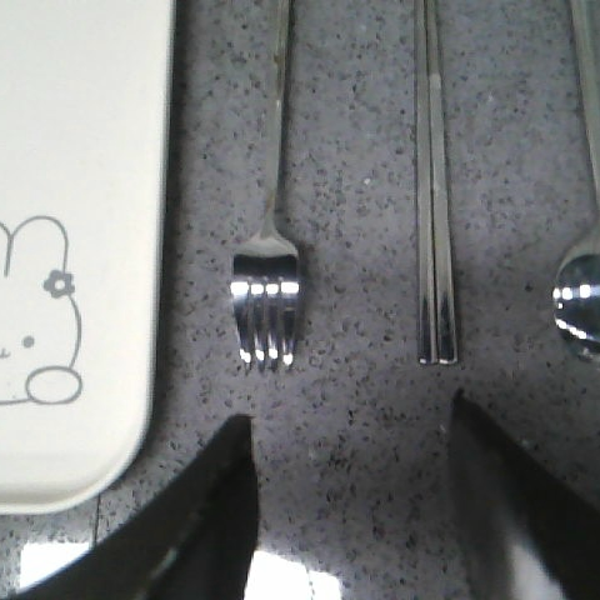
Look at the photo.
Which way is the grey rabbit drawing at 14,325 from the fingertips, left or right, and how far?
(A) left: 12.6 centimeters
(B) right: 12.6 centimeters
-> (A) left: 12.6 centimeters
What is the remaining forward travel for the fingers to reach the grey rabbit drawing at 14,325?
(A) 11.2 centimeters
(B) 6.0 centimeters
-> (A) 11.2 centimeters
